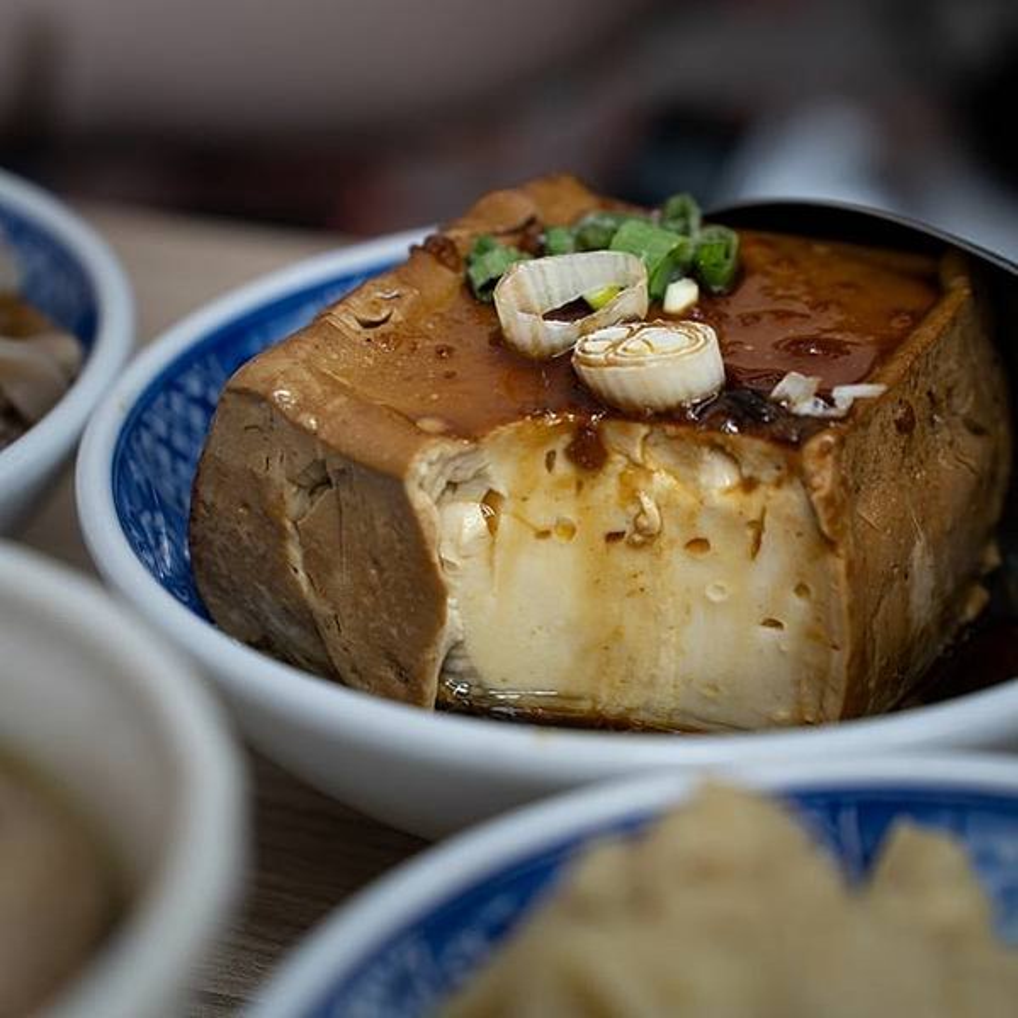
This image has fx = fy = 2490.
What's the range from the camera to the tofu, in cm? A rough figure will do.

It's 25 centimeters away.

What's the range from the camera to the white scallion ring at 561,291, in cm? A rough figure will do.

It's 26 centimeters away.

What's the range from the camera to the point at 602,561, in cm? A rough figure will do.

It's 26 centimeters away.

What's the range from the camera to the point at 22,821, in cm? A rough figure will do.

It's 21 centimeters away.

What's the range from the camera to the point at 26,612, in cm? A rough figure will do.

It's 21 centimeters away.

What's the range from the camera to the point at 476,587, in cm? A rough figure will do.

It's 25 centimeters away.

Please give distance of the white scallion ring at 561,291 from the point at 476,587. (Unit: cm) A rough figure will do.

3 centimeters or so.

How far do you reckon the tofu at 612,510 is from the point at 26,612, in cm? A rough figure will do.

Roughly 7 centimeters.

